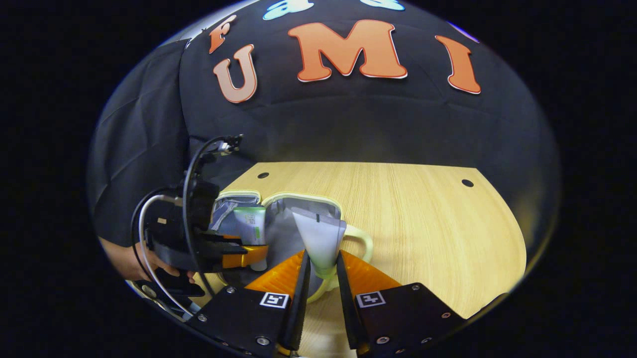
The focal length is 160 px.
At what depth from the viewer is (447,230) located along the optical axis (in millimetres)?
282

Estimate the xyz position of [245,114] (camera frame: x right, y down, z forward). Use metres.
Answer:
(-0.315, -0.337, 0.563)

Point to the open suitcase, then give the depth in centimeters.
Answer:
[298,199], 38.5 centimeters

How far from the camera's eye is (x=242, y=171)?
801 mm

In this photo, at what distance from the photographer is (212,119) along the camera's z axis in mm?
616

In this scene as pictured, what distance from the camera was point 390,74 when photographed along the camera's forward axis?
32.7cm

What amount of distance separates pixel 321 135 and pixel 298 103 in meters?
0.162

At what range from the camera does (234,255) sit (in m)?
0.174

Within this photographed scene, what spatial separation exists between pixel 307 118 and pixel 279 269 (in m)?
0.540

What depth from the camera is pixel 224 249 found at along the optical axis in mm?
159

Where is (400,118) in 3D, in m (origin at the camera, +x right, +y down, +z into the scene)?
(0.258, -0.241, 0.426)

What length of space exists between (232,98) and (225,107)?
6.9cm

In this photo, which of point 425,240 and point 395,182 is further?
point 395,182

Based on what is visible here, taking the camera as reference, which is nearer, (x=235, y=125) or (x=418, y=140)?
(x=418, y=140)

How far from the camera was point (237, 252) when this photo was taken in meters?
0.176

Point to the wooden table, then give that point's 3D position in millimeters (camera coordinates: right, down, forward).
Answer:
(423, 223), at (254, 111, 321)

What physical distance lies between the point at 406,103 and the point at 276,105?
448 mm

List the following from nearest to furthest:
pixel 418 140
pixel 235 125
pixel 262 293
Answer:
pixel 262 293 < pixel 418 140 < pixel 235 125

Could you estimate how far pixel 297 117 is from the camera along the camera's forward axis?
529mm
